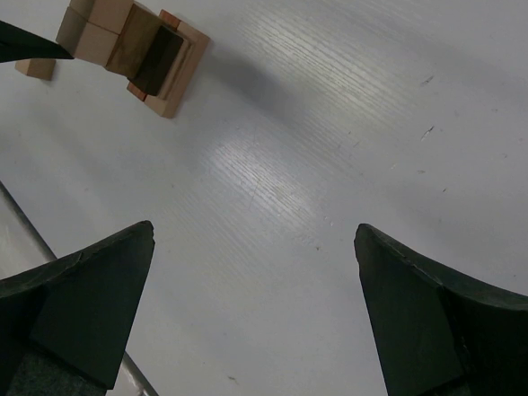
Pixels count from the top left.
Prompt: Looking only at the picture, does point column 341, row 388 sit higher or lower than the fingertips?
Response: lower

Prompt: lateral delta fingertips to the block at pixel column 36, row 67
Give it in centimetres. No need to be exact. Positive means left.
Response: 28

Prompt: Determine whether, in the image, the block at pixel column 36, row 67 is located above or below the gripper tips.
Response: above

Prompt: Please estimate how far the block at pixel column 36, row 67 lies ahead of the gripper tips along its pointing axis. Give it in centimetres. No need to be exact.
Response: 31

